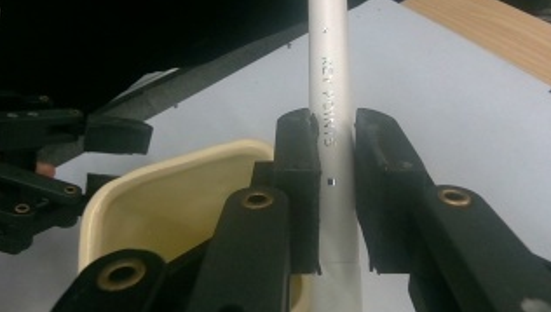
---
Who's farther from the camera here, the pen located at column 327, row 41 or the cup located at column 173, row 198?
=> The cup
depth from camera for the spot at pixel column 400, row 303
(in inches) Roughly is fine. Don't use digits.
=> Eight inches
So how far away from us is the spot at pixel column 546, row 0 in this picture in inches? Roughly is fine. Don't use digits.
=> Fifty inches
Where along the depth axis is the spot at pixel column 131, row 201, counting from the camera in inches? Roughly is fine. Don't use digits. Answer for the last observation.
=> Seven inches
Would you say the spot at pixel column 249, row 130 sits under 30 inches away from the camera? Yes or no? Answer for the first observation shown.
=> Yes
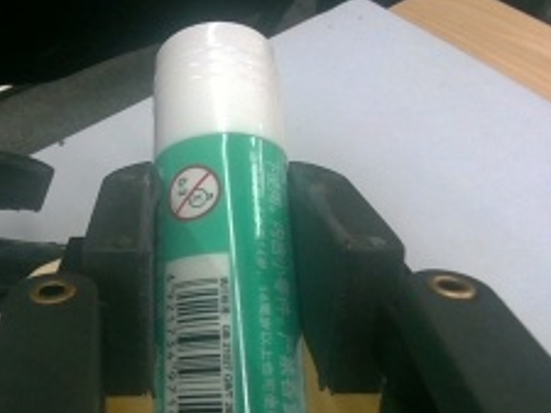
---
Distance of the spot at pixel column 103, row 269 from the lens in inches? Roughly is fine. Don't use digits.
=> Three inches
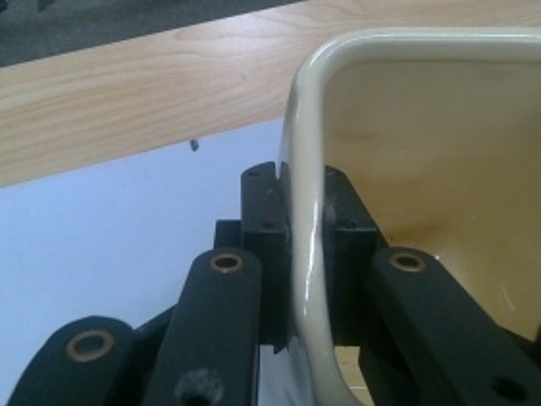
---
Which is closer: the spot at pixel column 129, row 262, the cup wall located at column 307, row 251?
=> The cup wall located at column 307, row 251
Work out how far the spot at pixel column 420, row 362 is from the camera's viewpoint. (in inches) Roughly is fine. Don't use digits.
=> Two inches
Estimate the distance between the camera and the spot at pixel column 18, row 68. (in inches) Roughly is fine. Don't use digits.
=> Ten inches
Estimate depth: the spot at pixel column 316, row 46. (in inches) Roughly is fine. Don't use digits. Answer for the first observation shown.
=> Four inches
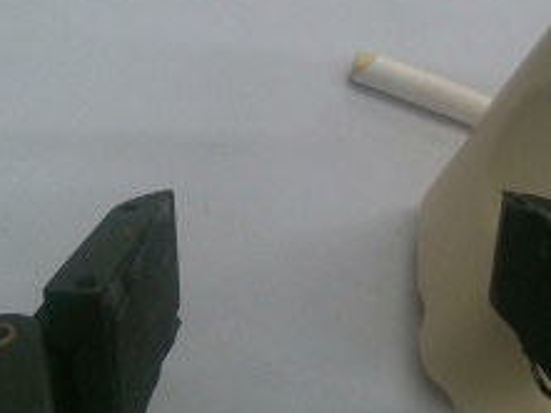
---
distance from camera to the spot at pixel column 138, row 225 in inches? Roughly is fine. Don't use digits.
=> Three inches
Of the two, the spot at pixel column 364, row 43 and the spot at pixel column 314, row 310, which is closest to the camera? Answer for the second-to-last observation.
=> The spot at pixel column 314, row 310
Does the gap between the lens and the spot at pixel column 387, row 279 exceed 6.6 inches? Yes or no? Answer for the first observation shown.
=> Yes
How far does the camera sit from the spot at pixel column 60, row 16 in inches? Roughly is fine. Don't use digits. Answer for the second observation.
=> Forty-four inches
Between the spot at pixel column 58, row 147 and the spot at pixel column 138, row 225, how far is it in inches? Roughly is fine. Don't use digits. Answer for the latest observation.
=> Four inches
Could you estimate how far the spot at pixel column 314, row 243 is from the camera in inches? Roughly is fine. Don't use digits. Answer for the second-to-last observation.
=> Three inches
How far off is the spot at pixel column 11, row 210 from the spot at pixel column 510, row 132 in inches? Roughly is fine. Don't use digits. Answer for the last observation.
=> Five inches
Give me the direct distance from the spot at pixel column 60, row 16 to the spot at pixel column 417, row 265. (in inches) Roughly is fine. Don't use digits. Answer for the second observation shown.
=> Forty-four inches
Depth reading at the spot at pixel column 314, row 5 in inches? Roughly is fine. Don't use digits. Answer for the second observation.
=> Sixty-one inches
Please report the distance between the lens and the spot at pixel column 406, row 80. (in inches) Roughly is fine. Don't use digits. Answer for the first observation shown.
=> Twelve inches
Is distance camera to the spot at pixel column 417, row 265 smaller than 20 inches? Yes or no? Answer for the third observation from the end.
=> Yes
